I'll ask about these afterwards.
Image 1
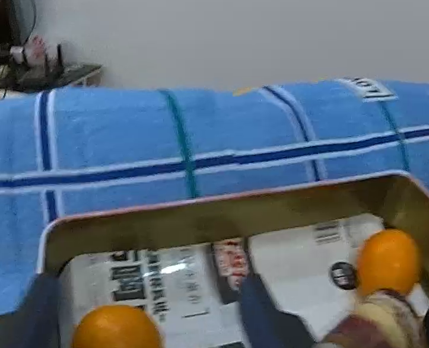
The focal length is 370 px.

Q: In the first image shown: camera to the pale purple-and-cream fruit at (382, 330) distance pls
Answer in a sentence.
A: The camera is 124 millimeters from the pale purple-and-cream fruit at (382, 330).
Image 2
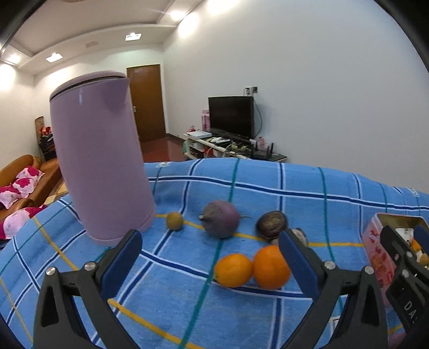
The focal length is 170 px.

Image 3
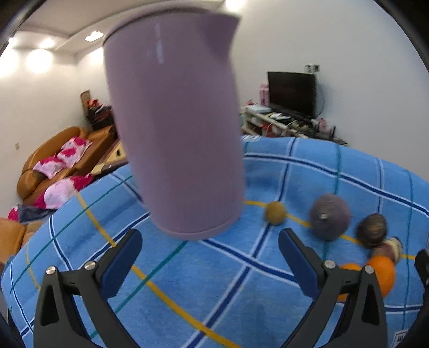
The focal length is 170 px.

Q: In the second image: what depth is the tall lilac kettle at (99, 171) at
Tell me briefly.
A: 163 millimeters or so.
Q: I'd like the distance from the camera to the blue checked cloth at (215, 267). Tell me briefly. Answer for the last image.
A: Looks like 148 millimeters.
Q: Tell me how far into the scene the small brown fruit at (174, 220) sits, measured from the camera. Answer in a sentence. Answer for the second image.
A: It's 227 millimeters away.
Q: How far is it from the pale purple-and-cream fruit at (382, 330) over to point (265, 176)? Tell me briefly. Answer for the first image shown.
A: Best guess: 111 millimeters.
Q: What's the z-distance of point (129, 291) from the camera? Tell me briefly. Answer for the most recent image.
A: 126 millimeters.
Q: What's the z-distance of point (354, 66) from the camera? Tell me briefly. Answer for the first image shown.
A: Roughly 1066 millimeters.
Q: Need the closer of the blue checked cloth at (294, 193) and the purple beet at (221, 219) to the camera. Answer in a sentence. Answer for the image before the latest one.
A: The purple beet is closer to the camera.
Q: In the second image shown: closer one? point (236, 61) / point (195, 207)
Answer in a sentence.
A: That would be point (195, 207).
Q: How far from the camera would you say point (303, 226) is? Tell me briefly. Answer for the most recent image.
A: Approximately 168 millimeters.
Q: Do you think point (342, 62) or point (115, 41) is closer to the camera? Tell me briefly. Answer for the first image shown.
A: Point (342, 62), it seems.
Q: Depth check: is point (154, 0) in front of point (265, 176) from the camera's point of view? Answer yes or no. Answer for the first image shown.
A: no
